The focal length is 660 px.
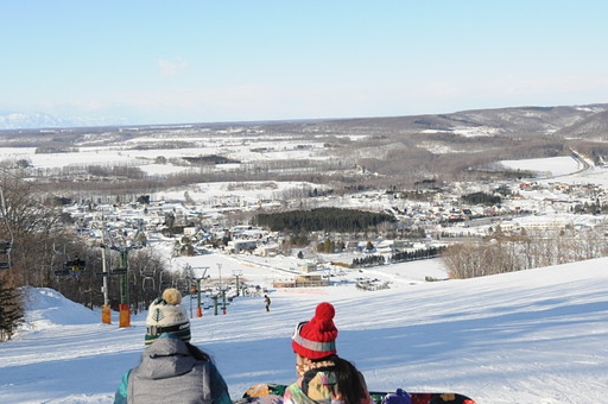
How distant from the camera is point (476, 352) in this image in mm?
7323

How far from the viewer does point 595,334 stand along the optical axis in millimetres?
8178

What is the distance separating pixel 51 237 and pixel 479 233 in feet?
143

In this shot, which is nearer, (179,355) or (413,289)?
(179,355)

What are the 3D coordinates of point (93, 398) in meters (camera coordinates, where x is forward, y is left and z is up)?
(5.58, 1.76, -1.64)

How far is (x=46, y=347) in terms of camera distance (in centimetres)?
1140

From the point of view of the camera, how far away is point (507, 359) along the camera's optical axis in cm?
675

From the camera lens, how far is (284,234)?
263 ft

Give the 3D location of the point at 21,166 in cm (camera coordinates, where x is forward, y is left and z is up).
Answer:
(7757, 3333, 413)

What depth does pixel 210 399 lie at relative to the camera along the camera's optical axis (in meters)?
3.25

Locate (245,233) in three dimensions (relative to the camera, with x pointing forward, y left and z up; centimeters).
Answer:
(7910, 701, -373)

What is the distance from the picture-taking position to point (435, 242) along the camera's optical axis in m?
67.8

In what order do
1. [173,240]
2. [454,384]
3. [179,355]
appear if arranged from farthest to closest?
1. [173,240]
2. [454,384]
3. [179,355]

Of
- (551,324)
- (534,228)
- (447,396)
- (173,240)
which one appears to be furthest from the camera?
(173,240)

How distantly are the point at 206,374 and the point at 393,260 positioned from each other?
57205 mm

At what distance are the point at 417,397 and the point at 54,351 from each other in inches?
303

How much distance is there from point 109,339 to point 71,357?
2695 millimetres

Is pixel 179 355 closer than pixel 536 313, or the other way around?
pixel 179 355

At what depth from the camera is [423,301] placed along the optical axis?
50.1ft

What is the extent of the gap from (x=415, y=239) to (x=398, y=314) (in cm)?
6084

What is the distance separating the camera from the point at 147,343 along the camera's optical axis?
3.60 m

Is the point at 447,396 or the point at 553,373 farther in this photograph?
the point at 553,373

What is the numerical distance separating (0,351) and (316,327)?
10.1 meters
